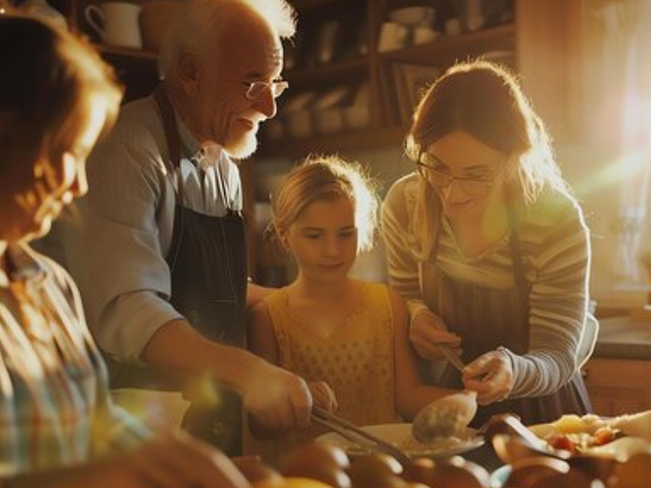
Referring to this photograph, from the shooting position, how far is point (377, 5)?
6.33ft

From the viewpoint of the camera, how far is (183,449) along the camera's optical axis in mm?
459

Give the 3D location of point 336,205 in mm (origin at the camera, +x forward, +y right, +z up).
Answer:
(830, 11, 36)

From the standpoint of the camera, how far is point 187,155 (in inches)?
28.0

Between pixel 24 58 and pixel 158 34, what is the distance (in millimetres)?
273

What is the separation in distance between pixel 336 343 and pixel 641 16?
132cm

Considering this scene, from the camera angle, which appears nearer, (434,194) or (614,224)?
(434,194)

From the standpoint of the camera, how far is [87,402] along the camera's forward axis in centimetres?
51

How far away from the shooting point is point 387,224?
0.91 m

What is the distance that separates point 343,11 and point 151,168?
1.38m

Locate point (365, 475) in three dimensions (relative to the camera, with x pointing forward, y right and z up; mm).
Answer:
(555, 25, -145)

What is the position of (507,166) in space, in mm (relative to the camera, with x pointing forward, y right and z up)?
(866, 180, 76)

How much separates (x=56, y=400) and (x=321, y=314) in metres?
0.42

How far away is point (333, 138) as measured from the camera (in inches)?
53.7

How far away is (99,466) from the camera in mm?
433

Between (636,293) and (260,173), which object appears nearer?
(260,173)

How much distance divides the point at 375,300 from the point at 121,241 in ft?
1.08

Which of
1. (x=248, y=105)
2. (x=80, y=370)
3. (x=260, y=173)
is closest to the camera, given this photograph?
(x=80, y=370)

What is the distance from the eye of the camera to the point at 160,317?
0.67 metres

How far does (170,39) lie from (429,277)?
36 centimetres

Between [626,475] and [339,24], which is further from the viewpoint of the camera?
[339,24]

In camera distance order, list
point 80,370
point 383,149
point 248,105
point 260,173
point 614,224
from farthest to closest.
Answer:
1. point 614,224
2. point 383,149
3. point 260,173
4. point 248,105
5. point 80,370

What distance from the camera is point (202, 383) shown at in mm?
679
